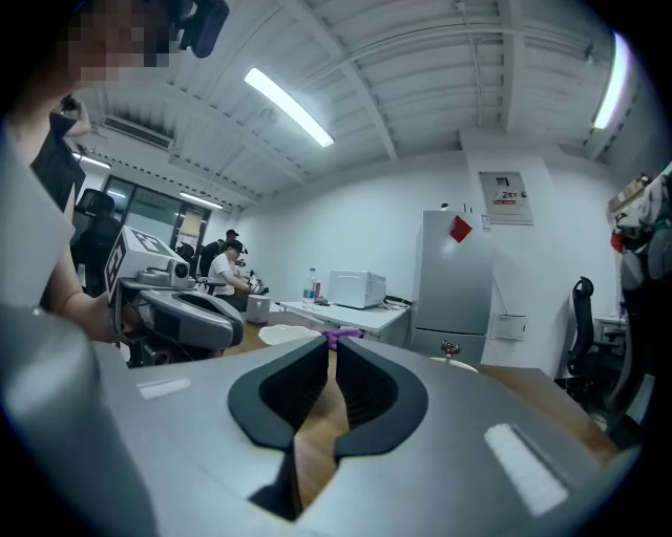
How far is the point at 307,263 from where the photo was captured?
255.1 cm

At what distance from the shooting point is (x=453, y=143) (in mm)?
1577

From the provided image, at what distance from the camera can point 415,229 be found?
168.5 cm

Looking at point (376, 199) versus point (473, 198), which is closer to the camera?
point (473, 198)

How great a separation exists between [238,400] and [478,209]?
193.7 centimetres

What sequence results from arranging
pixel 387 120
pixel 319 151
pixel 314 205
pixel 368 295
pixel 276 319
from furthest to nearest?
1. pixel 314 205
2. pixel 319 151
3. pixel 387 120
4. pixel 368 295
5. pixel 276 319

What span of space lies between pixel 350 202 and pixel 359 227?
0.458 m

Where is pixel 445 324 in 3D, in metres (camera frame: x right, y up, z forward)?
(0.729, -0.401, 0.883)

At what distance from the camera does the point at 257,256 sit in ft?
11.461

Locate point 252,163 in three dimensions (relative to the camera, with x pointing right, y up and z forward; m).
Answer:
(-1.644, 2.018, 2.652)

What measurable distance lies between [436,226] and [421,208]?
2.718ft

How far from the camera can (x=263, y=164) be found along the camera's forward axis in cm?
267.9

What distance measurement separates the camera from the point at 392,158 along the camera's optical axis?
1.987m

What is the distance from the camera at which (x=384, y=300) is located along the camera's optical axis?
1466 mm

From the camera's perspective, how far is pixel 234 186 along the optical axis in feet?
11.118

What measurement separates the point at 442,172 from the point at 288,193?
294.3cm

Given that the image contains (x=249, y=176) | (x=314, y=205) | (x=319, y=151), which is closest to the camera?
(x=319, y=151)

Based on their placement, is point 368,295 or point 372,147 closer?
point 368,295

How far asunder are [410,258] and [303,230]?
5.982ft

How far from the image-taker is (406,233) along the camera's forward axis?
1.735 meters

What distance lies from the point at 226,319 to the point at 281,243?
10.157 ft

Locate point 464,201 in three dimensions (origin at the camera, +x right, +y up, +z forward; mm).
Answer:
(1419, 679, 1387)

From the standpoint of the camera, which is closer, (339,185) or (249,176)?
(339,185)
